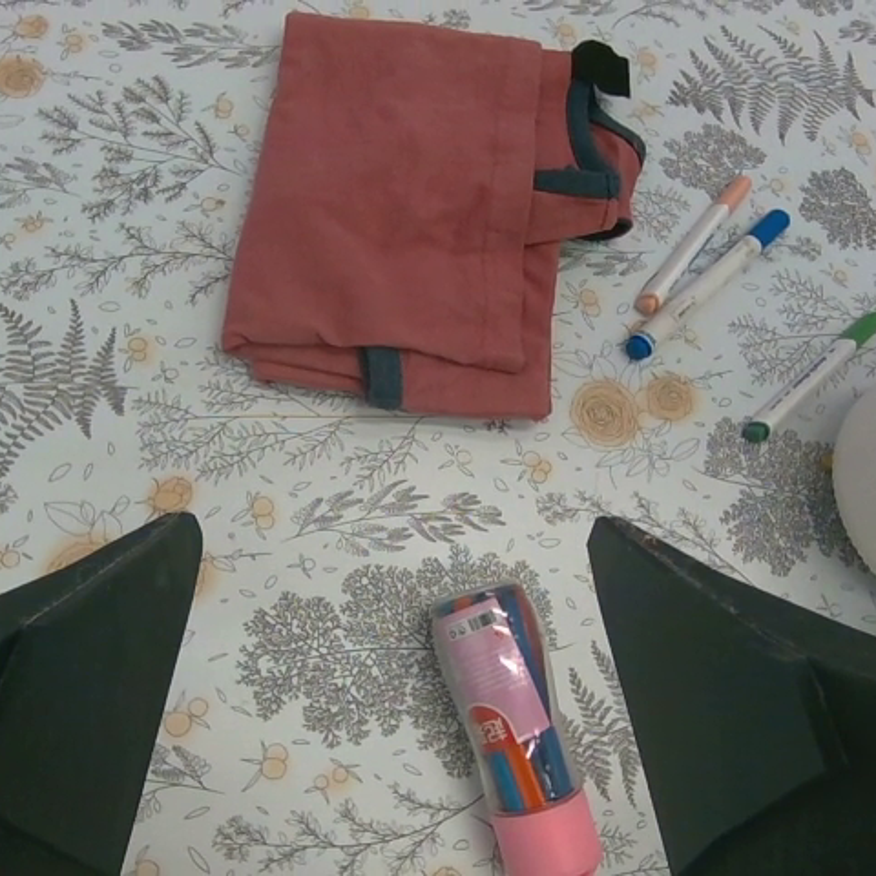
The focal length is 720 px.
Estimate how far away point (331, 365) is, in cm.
36.4
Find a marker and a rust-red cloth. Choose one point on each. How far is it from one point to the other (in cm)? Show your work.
Marker: pixel (765, 420), depth ≈ 39.5 cm
Rust-red cloth: pixel (437, 156), depth ≈ 39.3 cm
Offset across the image ≈ 23.3 cm
Depth offset = 39.5 - 39.3 = 0.2 cm
Total distance = sqrt(offset across the image^2 + depth offset^2) = sqrt(23.3^2 + 0.2^2) = 23.3 cm
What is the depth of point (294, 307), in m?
0.359
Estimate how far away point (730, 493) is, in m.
0.390
